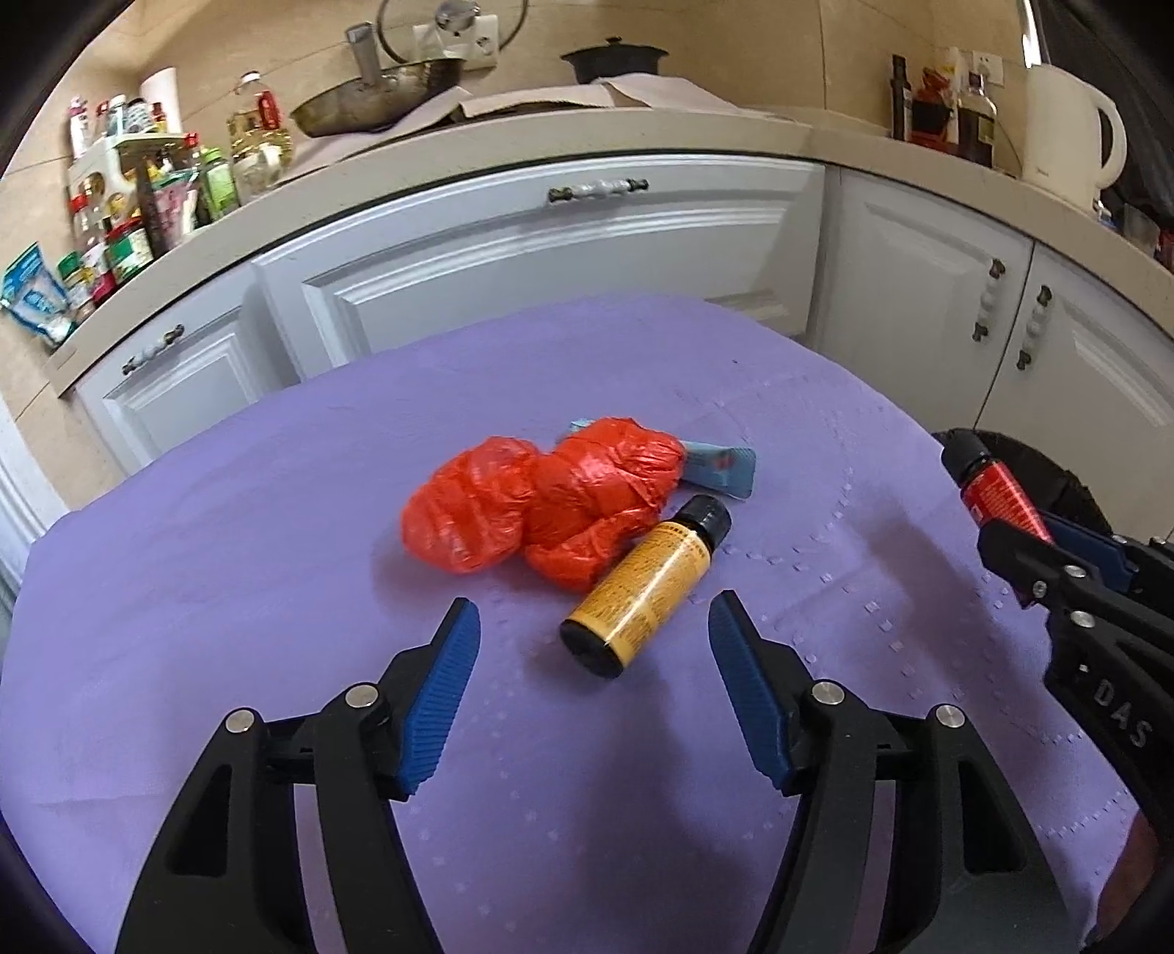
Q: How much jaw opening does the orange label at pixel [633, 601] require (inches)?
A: 0.9 in.
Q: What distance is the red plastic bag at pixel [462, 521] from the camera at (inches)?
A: 5.5 in.
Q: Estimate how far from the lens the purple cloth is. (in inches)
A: 4.0 in.
